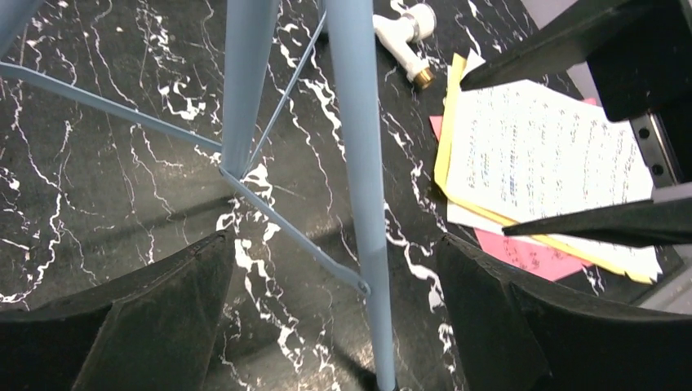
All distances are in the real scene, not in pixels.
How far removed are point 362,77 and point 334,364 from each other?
239 millimetres

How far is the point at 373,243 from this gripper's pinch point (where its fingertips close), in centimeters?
1.8

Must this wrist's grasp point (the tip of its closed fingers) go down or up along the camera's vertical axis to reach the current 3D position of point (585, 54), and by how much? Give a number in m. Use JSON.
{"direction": "up", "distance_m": 0.091}

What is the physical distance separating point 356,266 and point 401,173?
11.0 centimetres

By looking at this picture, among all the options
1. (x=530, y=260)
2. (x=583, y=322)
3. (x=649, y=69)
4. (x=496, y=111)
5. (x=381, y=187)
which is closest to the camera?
(x=583, y=322)

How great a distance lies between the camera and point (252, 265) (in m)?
0.285

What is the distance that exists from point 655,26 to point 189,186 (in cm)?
30.7

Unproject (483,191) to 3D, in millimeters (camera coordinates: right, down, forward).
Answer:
(156, -9, 381)

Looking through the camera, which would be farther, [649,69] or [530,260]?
[530,260]

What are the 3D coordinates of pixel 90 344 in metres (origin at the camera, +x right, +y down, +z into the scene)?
(-0.045, 0.026, 0.063)

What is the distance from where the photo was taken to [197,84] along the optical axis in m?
0.325

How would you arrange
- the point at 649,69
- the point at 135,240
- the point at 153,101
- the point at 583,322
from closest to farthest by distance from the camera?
the point at 583,322, the point at 649,69, the point at 135,240, the point at 153,101

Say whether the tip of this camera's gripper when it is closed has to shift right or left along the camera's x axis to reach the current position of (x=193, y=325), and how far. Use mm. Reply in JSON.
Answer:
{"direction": "left", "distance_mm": 42}

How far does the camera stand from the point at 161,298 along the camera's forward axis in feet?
0.287

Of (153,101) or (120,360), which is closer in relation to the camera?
(120,360)

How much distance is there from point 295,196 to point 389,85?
7.02 inches

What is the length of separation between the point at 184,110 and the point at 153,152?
4.8 centimetres

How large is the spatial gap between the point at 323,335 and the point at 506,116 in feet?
1.135

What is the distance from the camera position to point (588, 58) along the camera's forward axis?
18.3cm

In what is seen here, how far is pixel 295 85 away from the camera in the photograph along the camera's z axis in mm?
358

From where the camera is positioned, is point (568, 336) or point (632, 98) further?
point (632, 98)

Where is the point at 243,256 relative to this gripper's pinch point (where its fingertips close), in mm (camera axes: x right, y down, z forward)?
(-75, 29, 135)

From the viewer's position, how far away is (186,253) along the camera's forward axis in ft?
0.380

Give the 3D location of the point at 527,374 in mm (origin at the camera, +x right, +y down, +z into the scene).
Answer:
(42, 39, 78)

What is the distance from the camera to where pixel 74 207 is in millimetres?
259

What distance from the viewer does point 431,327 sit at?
1.033 ft

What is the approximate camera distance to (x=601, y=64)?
18.8cm
